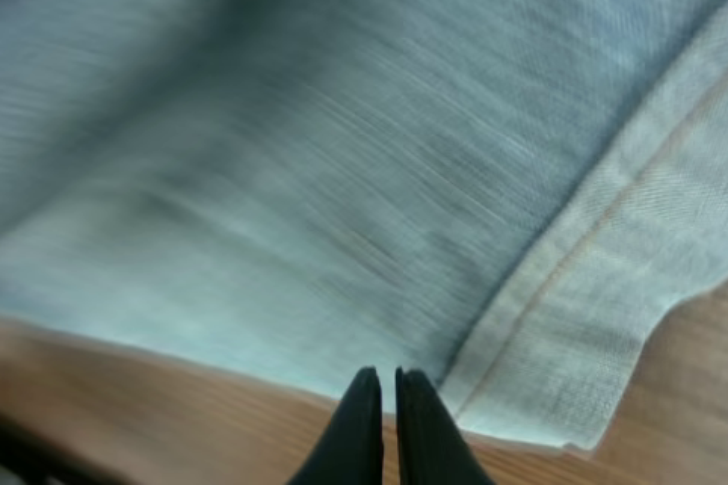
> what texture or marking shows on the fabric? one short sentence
It has fine streaky lines and a stitched seam.
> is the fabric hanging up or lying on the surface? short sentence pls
It's lying spread out on the brown surface.
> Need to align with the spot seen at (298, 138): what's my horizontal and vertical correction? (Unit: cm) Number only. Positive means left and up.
(2.5, 3.7)
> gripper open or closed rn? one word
Closed
